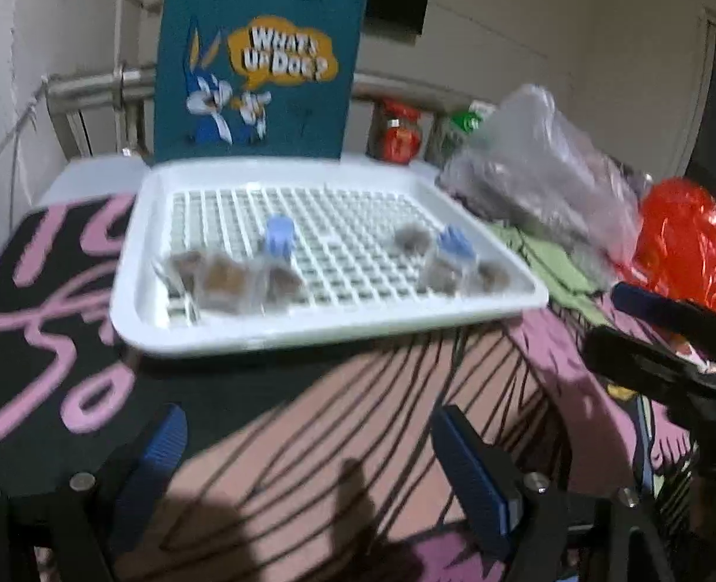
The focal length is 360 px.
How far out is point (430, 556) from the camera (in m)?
0.130

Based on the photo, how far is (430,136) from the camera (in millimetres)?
665

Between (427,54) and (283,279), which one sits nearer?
(283,279)

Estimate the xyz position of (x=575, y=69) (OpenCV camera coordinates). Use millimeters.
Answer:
(1612, -1575, 1866)

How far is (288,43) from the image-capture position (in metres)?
0.376

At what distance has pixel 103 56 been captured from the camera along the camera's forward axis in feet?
1.800

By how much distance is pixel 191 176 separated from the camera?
0.328m

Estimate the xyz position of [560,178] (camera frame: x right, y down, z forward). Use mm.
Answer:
(295, -162, 443)

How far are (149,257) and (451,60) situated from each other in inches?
76.93

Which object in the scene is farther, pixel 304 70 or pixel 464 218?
pixel 304 70

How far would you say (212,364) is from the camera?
188 millimetres

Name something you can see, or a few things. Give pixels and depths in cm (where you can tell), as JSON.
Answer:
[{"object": "teal bag", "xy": [255, 72], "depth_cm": 38.2}, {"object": "blue clip", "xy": [280, 234], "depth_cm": 24.4}, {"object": "red bag", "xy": [684, 242]}, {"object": "white tray", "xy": [173, 324]}, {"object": "crumpled clear plastic bag", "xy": [543, 160]}, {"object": "patterned cloth", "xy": [314, 412], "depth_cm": 18.1}]

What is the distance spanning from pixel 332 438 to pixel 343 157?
494mm

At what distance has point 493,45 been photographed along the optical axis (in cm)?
160.1

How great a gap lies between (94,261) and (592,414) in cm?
40.6

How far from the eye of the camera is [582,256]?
16.45 inches

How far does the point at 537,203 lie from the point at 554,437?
0.353 meters
